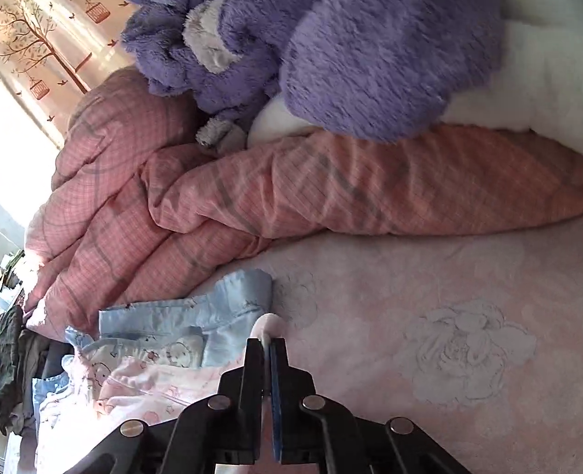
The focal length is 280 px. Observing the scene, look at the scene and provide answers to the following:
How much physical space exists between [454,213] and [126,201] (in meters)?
0.385

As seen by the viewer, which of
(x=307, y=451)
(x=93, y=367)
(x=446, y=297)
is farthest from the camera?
(x=93, y=367)

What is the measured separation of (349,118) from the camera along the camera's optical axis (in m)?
0.141

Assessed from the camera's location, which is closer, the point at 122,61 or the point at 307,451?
the point at 307,451

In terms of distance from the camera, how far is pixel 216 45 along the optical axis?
0.765 feet

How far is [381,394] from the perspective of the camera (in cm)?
13.3

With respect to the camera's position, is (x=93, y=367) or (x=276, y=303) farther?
(x=93, y=367)

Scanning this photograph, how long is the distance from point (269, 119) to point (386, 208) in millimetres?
183

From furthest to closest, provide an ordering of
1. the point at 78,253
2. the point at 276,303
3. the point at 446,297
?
the point at 78,253 → the point at 276,303 → the point at 446,297

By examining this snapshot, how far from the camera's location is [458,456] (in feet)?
0.281

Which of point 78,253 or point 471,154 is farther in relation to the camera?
point 78,253

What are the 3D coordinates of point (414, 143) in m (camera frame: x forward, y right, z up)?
(0.181, 0.087, 0.068)

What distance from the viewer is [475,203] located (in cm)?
16.1

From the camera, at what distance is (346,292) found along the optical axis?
199 millimetres

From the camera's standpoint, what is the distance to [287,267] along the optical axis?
0.837ft

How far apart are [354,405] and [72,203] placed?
43.8 centimetres

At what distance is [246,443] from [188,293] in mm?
296

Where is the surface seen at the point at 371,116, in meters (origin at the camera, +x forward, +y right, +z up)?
(0.132, 0.041, 0.062)

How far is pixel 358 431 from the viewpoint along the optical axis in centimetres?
5.8

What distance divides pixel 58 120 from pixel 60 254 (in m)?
0.987

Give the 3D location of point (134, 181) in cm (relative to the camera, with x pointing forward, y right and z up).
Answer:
(35.2, -21.8, 8.5)

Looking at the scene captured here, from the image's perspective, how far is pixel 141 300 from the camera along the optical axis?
33.6 cm

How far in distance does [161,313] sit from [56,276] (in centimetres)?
29.4
